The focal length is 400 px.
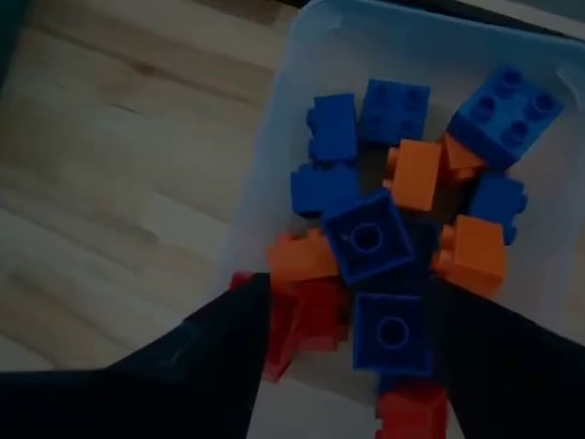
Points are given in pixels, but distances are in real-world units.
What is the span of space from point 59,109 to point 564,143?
0.295 meters

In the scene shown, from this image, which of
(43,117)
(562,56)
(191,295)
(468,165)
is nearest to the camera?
(562,56)

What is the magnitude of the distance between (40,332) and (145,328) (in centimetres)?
6.8

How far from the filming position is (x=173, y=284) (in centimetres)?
23.3

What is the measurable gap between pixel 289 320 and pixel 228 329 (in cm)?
9.6

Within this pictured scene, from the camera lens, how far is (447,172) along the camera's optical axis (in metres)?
0.182

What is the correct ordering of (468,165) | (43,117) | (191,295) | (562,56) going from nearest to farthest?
(562,56), (468,165), (191,295), (43,117)

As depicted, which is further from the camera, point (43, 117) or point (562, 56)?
point (43, 117)

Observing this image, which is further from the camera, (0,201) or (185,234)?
(0,201)

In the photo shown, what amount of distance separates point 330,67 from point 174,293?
0.515 ft

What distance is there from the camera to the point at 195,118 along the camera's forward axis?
0.238 meters

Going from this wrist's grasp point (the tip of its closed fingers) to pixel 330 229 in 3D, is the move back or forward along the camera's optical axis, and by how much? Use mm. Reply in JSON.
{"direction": "forward", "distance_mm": 62}

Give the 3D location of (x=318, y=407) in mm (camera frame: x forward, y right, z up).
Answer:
(212, 14, -102)

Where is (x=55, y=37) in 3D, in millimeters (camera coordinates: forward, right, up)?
(260, -151, 116)

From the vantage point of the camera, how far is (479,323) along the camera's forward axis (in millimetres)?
75

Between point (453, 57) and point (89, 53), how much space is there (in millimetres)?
217

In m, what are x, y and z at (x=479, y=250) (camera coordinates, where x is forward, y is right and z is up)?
(0.153, 0.074, -0.012)

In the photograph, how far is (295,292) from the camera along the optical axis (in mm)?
175

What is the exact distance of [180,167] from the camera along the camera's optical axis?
237 millimetres

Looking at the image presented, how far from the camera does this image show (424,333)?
0.159 m

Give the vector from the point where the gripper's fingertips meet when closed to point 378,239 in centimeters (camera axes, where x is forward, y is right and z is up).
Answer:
(5.7, 2.0, 1.1)

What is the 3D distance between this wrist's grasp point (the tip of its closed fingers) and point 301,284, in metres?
0.075

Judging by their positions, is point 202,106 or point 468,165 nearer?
point 468,165

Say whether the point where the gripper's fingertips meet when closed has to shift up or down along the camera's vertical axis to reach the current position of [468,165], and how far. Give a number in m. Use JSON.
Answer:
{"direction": "up", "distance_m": 0.044}

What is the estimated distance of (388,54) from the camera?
0.709 feet

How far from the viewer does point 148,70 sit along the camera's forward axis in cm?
24.6

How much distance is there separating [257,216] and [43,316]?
147mm
